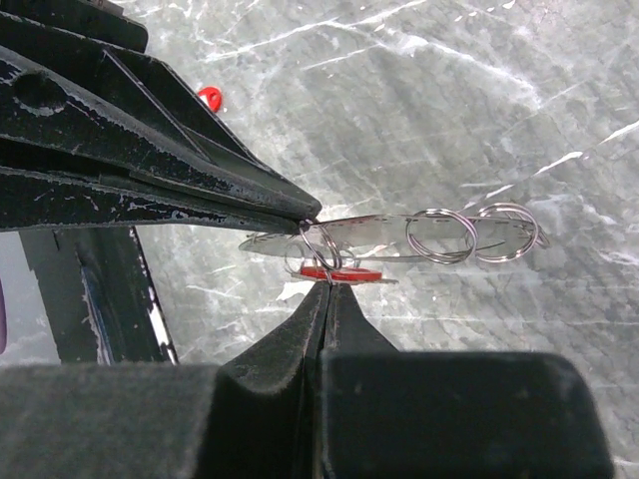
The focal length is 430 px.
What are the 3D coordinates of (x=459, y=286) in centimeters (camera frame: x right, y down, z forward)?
(8.6, 2.9, 26.0)

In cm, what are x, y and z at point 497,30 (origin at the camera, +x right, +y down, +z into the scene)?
(11.0, -12.9, 25.7)

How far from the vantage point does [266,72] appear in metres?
0.325

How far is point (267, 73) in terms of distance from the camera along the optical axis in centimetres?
32.5

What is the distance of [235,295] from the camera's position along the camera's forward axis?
1.077 feet

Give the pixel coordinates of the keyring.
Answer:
[388,238]

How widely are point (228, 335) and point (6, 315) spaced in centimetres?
25.0

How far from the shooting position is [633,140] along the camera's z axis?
0.225m

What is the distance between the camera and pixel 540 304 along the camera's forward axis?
0.241m

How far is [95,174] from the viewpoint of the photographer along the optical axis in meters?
0.112

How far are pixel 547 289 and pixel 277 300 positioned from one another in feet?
0.583

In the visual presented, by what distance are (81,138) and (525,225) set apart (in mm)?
226

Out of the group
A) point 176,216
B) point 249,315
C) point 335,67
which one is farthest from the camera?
point 249,315

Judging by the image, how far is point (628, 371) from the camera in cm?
22.1

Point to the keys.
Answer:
(343, 272)

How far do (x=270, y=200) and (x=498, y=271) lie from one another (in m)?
0.173

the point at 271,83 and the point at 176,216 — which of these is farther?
the point at 271,83

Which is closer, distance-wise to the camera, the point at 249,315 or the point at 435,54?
the point at 435,54

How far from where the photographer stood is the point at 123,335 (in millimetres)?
369
